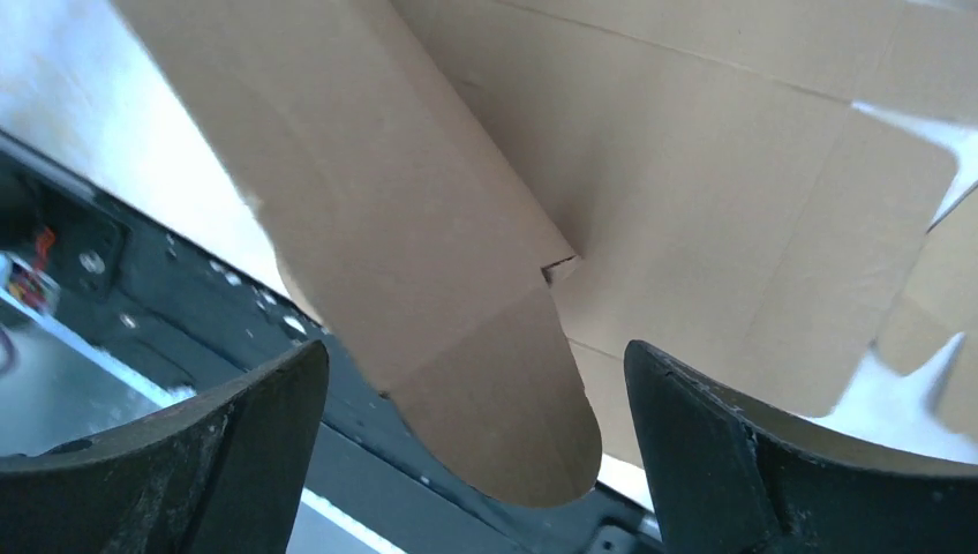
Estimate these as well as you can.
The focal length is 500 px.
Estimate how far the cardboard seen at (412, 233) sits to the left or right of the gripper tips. Maybe 1.5 centimeters left.
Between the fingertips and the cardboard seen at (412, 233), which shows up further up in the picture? In the picture, the cardboard seen at (412, 233) appears further up.
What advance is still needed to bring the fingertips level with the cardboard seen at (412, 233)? 0.9 centimeters.
